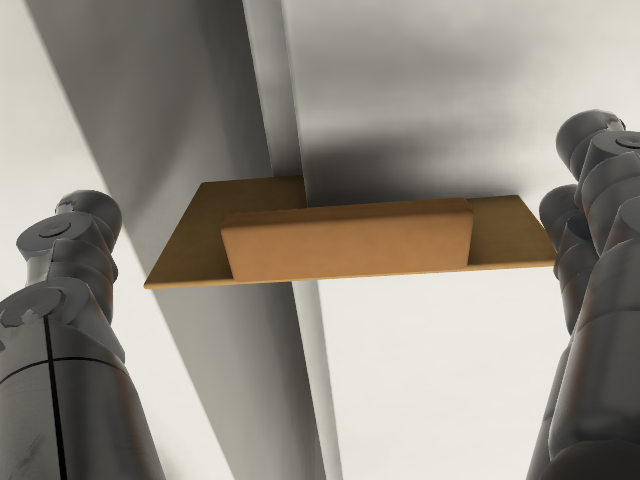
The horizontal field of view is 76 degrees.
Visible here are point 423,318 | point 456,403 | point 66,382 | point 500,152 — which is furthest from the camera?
point 456,403

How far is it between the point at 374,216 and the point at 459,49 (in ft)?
0.23

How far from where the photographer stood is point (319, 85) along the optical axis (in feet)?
0.51

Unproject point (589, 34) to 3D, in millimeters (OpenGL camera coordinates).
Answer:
(95, 72, -145)

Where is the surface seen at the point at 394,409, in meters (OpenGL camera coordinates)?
(0.049, -0.113, -0.273)

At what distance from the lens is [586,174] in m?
0.10

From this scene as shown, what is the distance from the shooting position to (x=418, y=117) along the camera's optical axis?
6.36 inches

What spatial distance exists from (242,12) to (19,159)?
389mm

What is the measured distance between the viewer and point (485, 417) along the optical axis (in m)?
0.28

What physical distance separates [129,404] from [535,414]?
28.8cm

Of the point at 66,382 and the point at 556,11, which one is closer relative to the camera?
the point at 66,382

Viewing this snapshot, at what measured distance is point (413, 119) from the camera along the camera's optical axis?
0.16 metres

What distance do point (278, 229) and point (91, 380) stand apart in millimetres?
80

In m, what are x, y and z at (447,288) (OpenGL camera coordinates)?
(0.066, -0.025, -0.212)

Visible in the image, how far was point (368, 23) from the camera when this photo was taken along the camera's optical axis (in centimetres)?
14.3

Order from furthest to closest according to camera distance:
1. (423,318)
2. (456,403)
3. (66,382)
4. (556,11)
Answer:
(456,403)
(423,318)
(556,11)
(66,382)

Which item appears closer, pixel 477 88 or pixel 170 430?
pixel 477 88

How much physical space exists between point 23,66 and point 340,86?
0.11 m

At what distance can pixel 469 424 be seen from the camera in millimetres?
283

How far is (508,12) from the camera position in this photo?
141 millimetres

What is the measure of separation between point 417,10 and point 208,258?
0.386 ft

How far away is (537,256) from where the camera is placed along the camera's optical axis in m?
0.14

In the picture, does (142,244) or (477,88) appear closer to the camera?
(477,88)
